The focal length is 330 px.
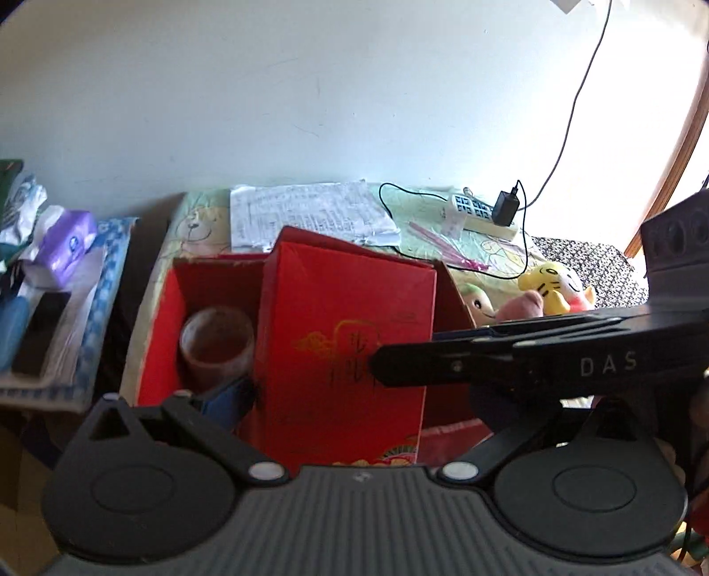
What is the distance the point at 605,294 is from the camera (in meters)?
0.882

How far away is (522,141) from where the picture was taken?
0.728 metres

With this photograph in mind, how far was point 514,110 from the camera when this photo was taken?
2.155 ft

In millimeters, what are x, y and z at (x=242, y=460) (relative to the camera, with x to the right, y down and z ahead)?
(-27, 36, 62)

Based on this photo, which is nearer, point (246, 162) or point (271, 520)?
point (271, 520)

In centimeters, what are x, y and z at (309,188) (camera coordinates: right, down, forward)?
(-11.7, -22.2, 65.6)

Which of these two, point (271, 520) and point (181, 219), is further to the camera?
point (181, 219)

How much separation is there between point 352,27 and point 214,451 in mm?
664

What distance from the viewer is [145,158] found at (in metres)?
0.529

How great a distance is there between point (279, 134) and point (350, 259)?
57.4 centimetres

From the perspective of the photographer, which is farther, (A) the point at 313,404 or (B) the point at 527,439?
(A) the point at 313,404

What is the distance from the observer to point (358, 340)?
0.454 feet

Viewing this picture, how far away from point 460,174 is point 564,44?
0.474 meters

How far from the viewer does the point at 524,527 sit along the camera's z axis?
41 millimetres

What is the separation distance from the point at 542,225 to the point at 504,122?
17.13 inches

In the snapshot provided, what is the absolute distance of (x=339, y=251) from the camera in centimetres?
13.8

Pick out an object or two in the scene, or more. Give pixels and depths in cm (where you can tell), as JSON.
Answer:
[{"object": "tape roll", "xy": [217, 341], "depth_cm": 37.3}, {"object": "red box", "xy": [177, 284], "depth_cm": 30.2}, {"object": "purple tissue pack", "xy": [67, 244]}, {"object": "charger", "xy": [506, 208], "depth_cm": 62.3}, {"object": "carton", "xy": [337, 346], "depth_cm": 13.7}]

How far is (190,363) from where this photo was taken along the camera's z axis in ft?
0.950
